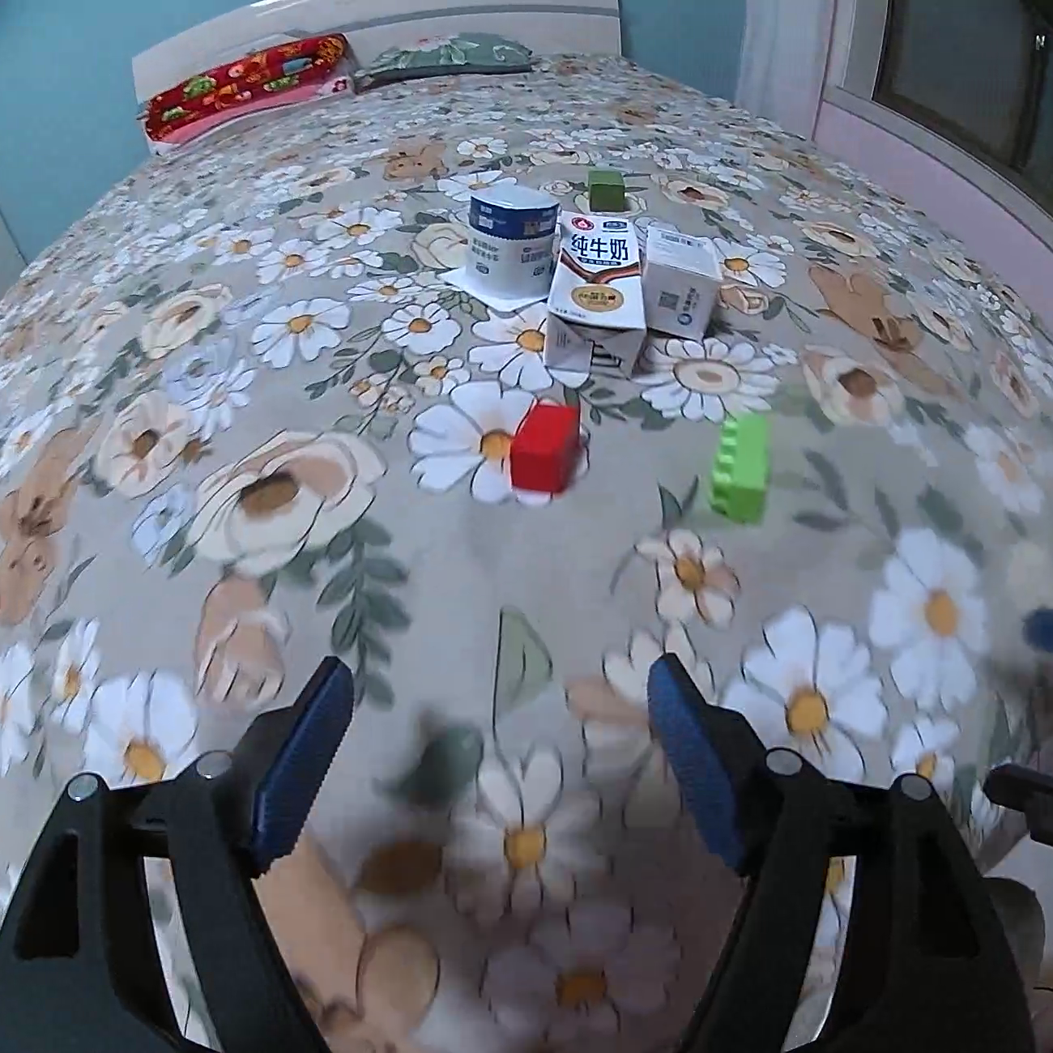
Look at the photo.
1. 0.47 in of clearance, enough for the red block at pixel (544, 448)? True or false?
False
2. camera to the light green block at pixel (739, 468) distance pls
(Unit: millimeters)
176
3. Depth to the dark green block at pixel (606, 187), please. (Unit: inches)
13.1
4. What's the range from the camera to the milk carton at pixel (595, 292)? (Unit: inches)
9.1
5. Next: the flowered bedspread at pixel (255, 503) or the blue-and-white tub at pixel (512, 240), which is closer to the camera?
flowered bedspread
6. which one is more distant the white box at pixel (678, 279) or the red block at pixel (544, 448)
white box
